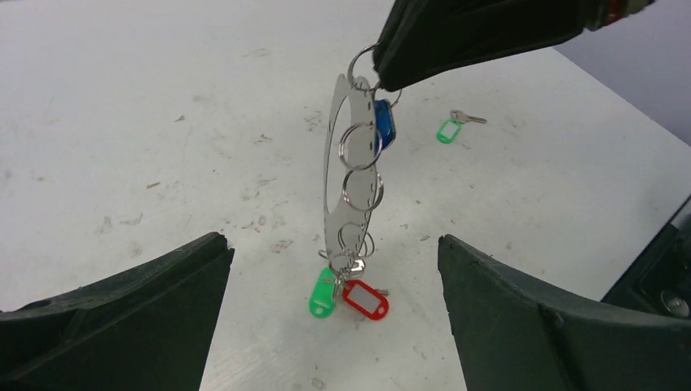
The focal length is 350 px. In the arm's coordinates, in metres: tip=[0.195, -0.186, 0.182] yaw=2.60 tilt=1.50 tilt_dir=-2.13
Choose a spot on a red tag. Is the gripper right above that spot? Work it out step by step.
Red tag: pixel (363, 297)
Where the gripper would land: (293, 339)
Offset right in the image ≈ 0.057 m
Offset up in the image ≈ 0.037 m
Image right, in the arm's axes = (cos(yaw), sin(yaw)) = (cos(2.60), sin(2.60)) = (-0.857, 0.516)
Image up, in the arm's axes = (-sin(yaw), cos(yaw)) = (-0.516, -0.857)
Move = offset right × image right + offset up × image up = 0.057 × (-0.857, 0.516) + 0.037 × (-0.516, -0.857) = (-0.068, -0.002) m
Goal = tip + move = (0.195, -0.186) + (-0.068, -0.002) = (0.127, -0.188) m
Distance to move = √((-0.068)² + (-0.002)²) = 0.068 m
Lined up (within 0.02 m)? 0.068 ≥ 0.02, so no
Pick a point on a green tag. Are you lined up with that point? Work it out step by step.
Green tag: pixel (323, 305)
Where the gripper would land: (293, 339)
Offset right in the image ≈ 0.022 m
Offset up in the image ≈ 0.028 m
Image right, in the arm's axes = (cos(yaw), sin(yaw)) = (cos(2.60), sin(2.60)) = (-0.857, 0.516)
Image up, in the arm's axes = (-sin(yaw), cos(yaw)) = (-0.516, -0.857)
Move = offset right × image right + offset up × image up = 0.022 × (-0.857, 0.516) + 0.028 × (-0.516, -0.857) = (-0.033, -0.013) m
Goal = tip + move = (0.195, -0.186) + (-0.033, -0.013) = (0.162, -0.199) m
Distance to move = √((-0.033)² + (-0.013)²) = 0.035 m
Lined up (within 0.02 m)? 0.035 ≥ 0.02, so no
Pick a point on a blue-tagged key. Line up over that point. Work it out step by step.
Blue-tagged key: pixel (382, 106)
Where the gripper would land: (293, 339)
Offset right in the image ≈ 0.018 m
Offset up in the image ≈ 0.063 m
Image right, in the arm's axes = (cos(yaw), sin(yaw)) = (cos(2.60), sin(2.60)) = (-0.857, 0.516)
Image up, in the arm's axes = (-sin(yaw), cos(yaw)) = (-0.516, -0.857)
Move = offset right × image right + offset up × image up = 0.018 × (-0.857, 0.516) + 0.063 × (-0.516, -0.857) = (-0.048, -0.045) m
Goal = tip + move = (0.195, -0.186) + (-0.048, -0.045) = (0.147, -0.231) m
Distance to move = √((-0.048)² + (-0.045)²) = 0.066 m
Lined up before moving (within 0.02 m)? 0.066 ≥ 0.02, so no
